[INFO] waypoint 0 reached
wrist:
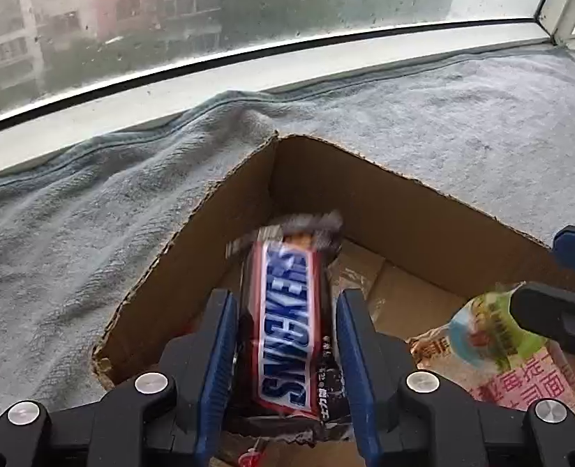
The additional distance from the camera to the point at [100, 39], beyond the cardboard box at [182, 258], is 7.3 centimeters.
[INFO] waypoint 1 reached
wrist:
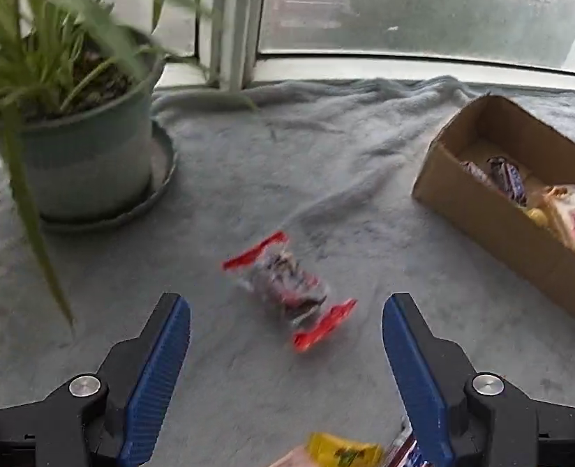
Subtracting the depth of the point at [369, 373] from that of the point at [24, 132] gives -5.6 centimeters.
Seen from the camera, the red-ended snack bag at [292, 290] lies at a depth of 27.4 centimeters.
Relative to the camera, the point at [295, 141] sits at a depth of 40.9 centimeters.
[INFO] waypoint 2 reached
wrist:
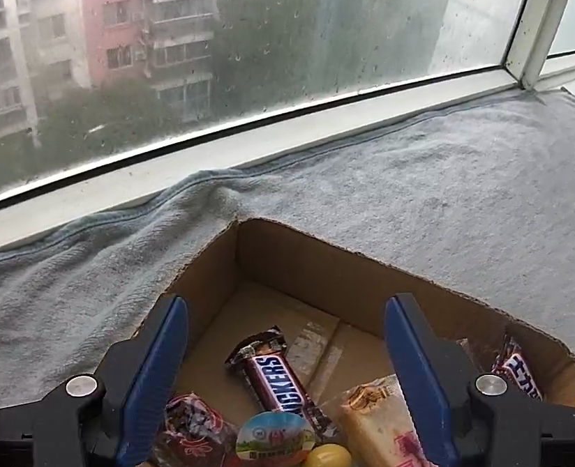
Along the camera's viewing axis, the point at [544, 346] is 23.8 centimeters out.
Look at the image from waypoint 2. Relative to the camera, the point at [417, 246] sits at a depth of 36.1 centimeters.
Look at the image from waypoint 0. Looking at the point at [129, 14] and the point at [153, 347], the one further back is the point at [129, 14].
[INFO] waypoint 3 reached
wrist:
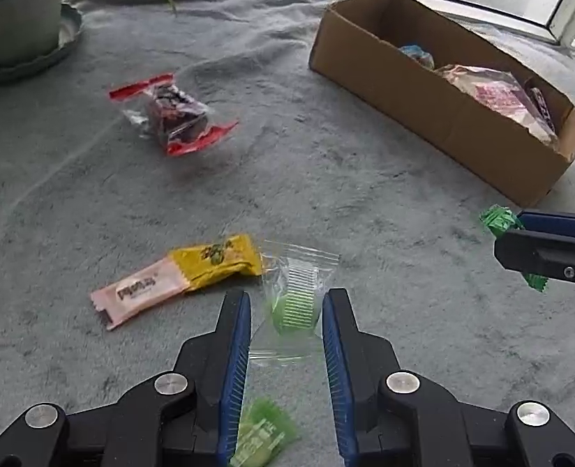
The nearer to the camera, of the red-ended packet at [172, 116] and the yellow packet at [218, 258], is the yellow packet.
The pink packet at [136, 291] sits 19.8 centimeters from the camera.
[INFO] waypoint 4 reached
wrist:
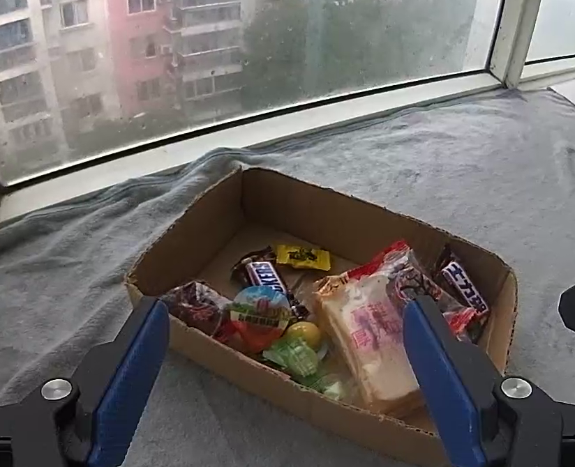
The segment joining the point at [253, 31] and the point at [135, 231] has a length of 25.6 centimeters.
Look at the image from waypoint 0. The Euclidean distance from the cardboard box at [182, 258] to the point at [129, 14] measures 19.3 centimeters.
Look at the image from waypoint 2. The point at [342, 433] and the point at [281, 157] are 26.7 centimeters apart.
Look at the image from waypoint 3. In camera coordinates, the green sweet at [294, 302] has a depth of 11.6 centimeters.
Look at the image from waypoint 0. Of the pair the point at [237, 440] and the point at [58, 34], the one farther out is the point at [58, 34].
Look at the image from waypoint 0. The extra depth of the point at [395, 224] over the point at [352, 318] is 14.1 centimeters.
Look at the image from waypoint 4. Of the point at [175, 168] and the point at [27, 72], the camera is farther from the point at [175, 168].
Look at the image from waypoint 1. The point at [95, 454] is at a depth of 6.4 centimeters.
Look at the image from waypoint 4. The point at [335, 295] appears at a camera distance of 30.7 centimeters.
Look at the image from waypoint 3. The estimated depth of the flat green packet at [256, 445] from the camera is 16.8 centimeters.
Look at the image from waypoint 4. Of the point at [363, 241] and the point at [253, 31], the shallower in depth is the point at [363, 241].
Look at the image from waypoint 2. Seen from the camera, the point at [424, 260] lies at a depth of 35.2 centimeters.
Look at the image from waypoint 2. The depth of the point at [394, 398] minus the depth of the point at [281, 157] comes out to -19.1 centimeters.
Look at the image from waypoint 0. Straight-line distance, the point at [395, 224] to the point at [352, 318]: 15.1 centimeters.
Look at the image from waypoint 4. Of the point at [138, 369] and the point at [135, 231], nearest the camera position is the point at [138, 369].
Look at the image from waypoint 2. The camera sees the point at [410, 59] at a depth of 49.1 centimeters.
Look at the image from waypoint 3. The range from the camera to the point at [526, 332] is 24.4 centimeters.
